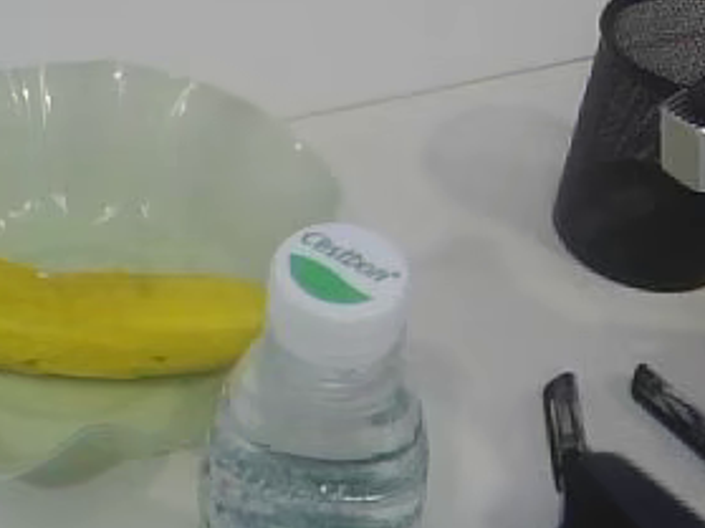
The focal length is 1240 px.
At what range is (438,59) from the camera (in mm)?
666

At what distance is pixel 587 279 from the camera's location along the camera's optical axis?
0.552 meters

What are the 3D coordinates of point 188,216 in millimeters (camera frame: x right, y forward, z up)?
(-71, 531, 21)

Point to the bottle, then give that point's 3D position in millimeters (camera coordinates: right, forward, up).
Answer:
(317, 524), at (-9, 312, -64)

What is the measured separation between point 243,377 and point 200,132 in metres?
0.242

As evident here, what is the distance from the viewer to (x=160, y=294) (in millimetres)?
462

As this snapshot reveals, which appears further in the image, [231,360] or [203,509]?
[231,360]

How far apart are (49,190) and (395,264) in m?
0.294

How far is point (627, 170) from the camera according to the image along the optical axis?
0.519 metres

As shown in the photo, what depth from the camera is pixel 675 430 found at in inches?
19.37

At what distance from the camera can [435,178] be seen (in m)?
0.592

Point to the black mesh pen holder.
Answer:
[625, 188]

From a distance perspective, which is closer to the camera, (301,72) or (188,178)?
(188,178)

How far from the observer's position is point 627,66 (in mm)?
497

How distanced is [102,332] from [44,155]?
114mm

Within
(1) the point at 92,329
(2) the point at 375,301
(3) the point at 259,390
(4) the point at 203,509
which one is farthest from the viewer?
(1) the point at 92,329

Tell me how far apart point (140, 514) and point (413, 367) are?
128 millimetres

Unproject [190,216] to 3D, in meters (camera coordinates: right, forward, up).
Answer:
(-0.069, 0.530, 0.021)

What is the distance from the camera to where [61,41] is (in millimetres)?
646
